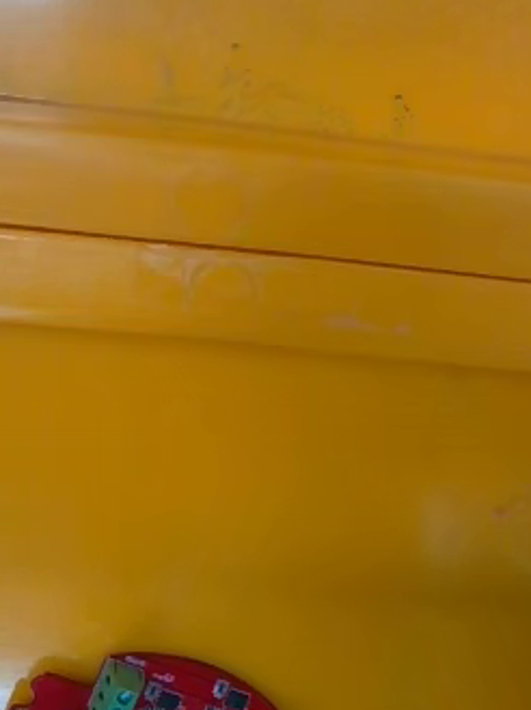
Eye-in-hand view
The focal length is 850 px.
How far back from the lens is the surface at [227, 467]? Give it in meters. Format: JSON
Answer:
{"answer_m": 0.216}
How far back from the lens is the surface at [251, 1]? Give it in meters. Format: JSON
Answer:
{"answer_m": 0.191}
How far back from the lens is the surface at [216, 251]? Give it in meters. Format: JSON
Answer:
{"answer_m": 0.137}
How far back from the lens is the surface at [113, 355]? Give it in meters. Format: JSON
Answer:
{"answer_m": 0.206}
